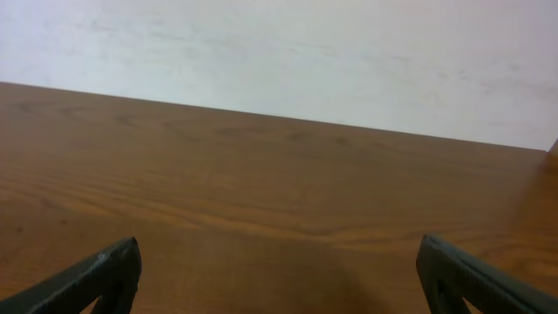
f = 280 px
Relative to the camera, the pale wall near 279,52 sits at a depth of 55.0 cm.
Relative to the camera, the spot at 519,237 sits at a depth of 35.9 cm.
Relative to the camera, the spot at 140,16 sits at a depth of 53.9 cm.
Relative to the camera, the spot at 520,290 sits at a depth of 6.3 cm.
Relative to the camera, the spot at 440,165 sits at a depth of 49.9 cm.
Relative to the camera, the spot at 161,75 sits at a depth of 59.3 cm.
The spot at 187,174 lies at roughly 40.3 cm from the camera.
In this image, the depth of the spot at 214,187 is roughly 38.4 cm.
